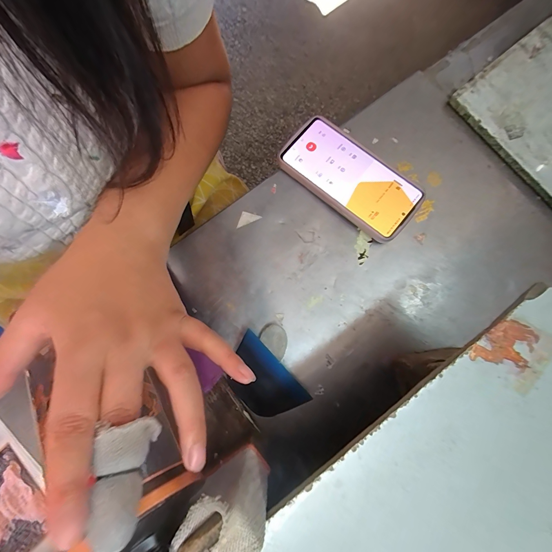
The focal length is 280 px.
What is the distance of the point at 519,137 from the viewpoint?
330 mm

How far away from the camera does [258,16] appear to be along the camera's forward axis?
109.7 cm

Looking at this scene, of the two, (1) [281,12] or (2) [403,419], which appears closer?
(2) [403,419]

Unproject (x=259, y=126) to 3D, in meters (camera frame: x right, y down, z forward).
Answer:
(-0.058, -0.523, 0.998)

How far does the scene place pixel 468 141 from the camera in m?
0.347

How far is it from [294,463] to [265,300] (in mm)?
163

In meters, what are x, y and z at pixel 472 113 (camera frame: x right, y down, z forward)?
(0.227, -0.187, 0.329)

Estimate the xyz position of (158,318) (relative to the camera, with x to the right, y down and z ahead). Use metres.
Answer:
(-0.080, 0.029, 0.194)

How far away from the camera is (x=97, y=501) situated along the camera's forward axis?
0.133 metres

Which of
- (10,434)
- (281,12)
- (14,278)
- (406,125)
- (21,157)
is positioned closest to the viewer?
(21,157)

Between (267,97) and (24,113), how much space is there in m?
1.008

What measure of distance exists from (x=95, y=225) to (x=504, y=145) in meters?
0.431

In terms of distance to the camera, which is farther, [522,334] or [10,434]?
[10,434]

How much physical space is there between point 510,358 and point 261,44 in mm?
1299

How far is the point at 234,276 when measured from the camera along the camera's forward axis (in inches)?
12.55

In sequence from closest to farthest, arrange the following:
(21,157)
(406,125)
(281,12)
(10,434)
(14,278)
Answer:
1. (21,157)
2. (10,434)
3. (14,278)
4. (406,125)
5. (281,12)

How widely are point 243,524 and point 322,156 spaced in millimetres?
333

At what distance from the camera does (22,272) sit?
33.9 cm

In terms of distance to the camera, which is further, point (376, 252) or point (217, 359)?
point (376, 252)

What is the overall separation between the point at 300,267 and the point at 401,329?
0.129 metres

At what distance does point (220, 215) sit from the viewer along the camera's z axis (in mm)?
331

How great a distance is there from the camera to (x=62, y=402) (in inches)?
5.70

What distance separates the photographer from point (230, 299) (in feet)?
1.026
